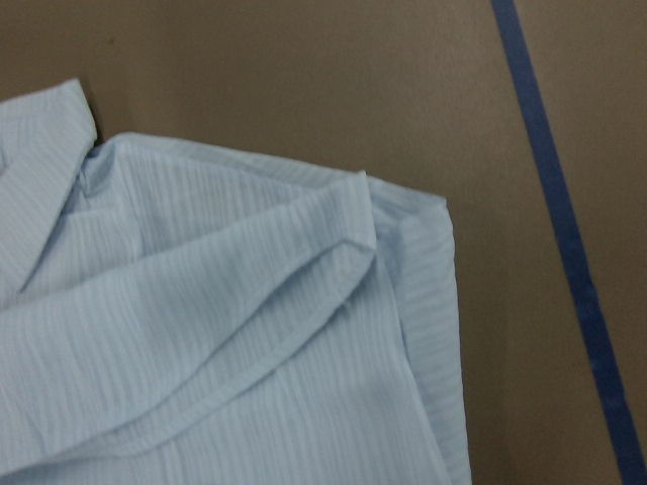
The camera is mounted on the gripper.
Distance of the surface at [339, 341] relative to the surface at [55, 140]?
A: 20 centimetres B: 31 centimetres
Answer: A
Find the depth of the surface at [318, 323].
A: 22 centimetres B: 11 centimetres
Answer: A
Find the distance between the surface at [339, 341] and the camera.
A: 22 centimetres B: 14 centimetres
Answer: A
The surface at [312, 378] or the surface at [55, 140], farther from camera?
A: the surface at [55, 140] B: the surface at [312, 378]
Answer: A
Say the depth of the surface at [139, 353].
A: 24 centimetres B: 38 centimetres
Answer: A
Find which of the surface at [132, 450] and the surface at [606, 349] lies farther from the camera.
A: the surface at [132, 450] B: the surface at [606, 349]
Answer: A
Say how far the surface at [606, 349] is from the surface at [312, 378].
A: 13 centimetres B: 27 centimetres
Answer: A
